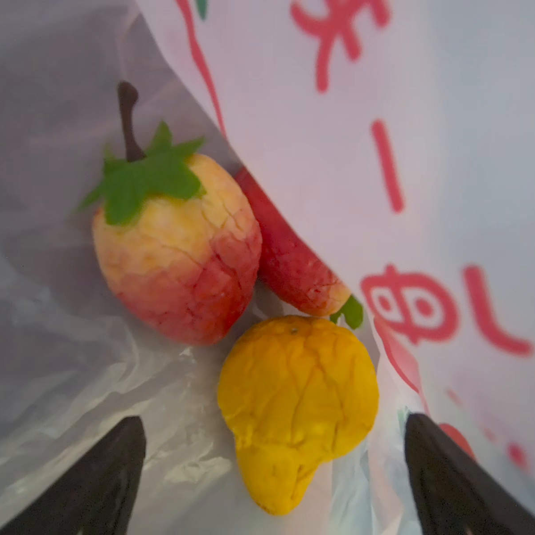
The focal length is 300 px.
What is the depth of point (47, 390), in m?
0.10
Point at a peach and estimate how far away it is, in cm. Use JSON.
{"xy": [177, 259], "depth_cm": 9.0}
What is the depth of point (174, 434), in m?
0.13
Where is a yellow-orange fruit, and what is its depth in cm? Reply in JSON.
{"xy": [298, 384], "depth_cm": 11.3}
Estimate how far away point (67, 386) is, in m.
0.10
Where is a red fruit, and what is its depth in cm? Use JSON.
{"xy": [291, 264], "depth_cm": 12.1}
